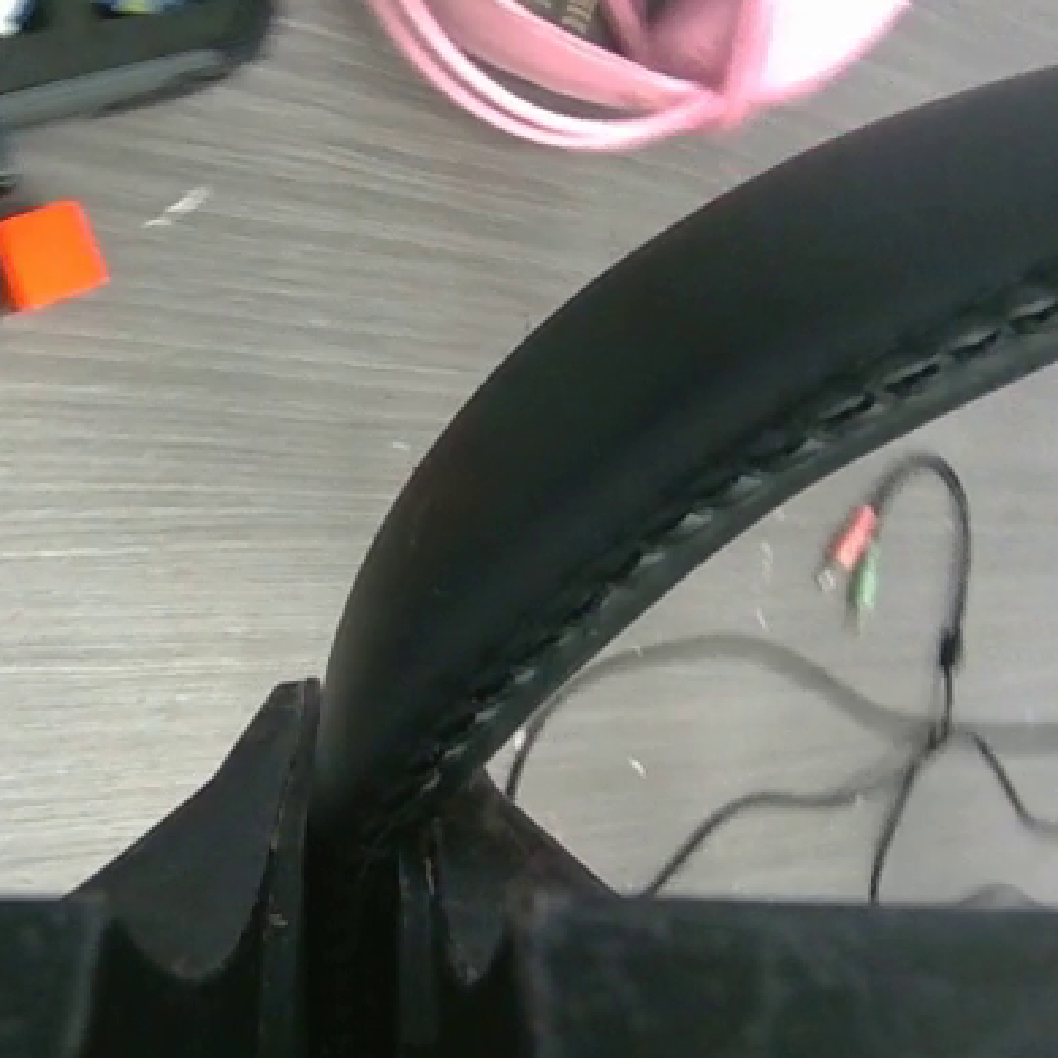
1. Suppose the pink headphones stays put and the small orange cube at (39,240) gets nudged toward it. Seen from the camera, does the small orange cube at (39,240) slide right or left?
right
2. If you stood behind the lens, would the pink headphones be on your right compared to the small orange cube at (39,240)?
yes
